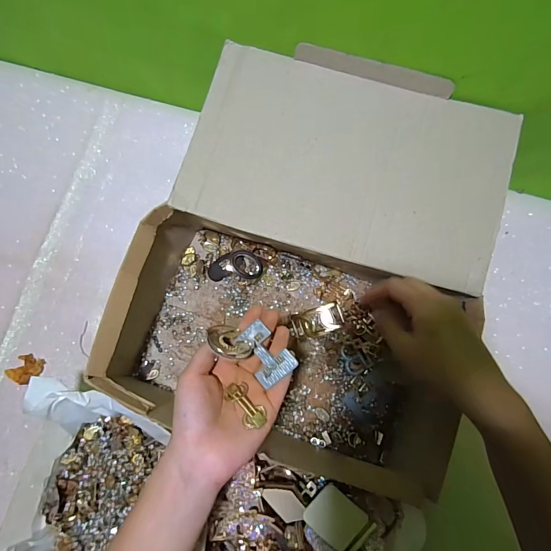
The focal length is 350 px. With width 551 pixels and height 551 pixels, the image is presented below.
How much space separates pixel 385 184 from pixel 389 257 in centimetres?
7.4

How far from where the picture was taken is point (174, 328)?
1.406 ft

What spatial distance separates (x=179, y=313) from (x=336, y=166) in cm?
25.1

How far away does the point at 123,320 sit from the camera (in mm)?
338

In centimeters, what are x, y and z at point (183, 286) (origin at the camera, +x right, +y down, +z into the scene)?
(-11.5, 1.4, 43.8)

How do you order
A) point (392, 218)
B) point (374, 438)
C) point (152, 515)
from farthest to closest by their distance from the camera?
point (374, 438)
point (392, 218)
point (152, 515)

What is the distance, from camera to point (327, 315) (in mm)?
423

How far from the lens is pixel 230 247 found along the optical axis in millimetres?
449

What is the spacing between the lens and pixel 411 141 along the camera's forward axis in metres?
0.354

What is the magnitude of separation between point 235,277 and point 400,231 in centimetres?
20.3

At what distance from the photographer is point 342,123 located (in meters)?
0.359

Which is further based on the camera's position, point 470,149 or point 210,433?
point 470,149

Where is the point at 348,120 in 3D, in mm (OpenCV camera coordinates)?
(75, -158, 358)

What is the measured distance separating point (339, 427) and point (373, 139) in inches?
12.44

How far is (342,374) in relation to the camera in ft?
1.359

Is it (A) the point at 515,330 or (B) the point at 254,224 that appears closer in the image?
(B) the point at 254,224

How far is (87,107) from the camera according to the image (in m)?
0.485

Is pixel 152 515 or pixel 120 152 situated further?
pixel 120 152

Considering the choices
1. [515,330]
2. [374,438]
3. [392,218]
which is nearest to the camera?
[392,218]

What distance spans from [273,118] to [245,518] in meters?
0.394

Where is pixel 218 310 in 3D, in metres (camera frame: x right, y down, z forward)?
(-0.070, 0.044, 0.434)

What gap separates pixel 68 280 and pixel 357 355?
1.207 ft

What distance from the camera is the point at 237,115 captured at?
36.6cm
